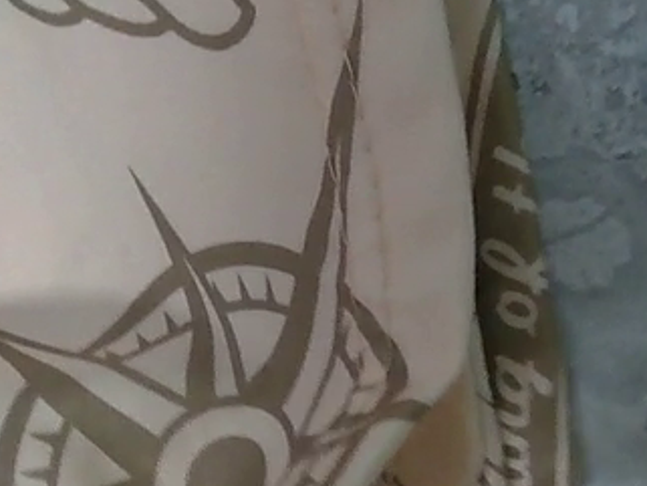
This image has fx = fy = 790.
Q: Based on this photo, what's the distance between the point at (621,202) and the point at (5,269) in centimetres?
A: about 9.5 centimeters
Q: How distant is the point at (597,55) from the point at (144,442) in centimetres?
A: about 8.8 centimeters
Q: What's the distance between the point at (424,174) and the point at (198,297) in centimetres?
A: about 3.9 centimeters
Q: The point at (198,297) — depth in centimetres?
A: about 11.8 centimeters
Q: What's the z-distance of the point at (621,202) from the camera in centimetres?
A: about 9.8 centimeters
Q: Which is the more faraway one, the point at (597,55) or the point at (5,269)?
A: the point at (5,269)
